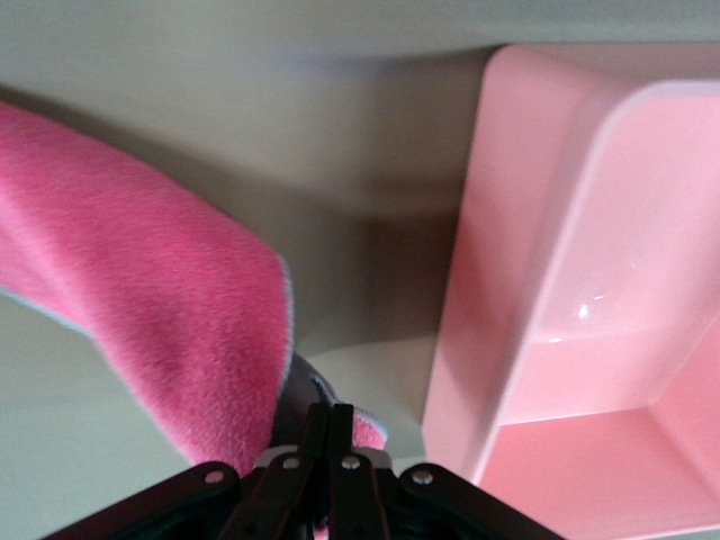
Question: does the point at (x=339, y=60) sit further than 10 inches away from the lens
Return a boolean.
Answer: false

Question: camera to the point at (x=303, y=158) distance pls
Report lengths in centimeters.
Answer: 21.1 centimeters

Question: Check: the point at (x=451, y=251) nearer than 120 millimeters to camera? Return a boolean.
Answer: false

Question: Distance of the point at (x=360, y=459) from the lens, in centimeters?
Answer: 11.8 centimeters

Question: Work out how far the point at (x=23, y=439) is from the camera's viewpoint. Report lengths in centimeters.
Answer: 30.7 centimeters

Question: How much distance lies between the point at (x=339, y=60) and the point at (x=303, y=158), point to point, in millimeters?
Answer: 47 millimeters

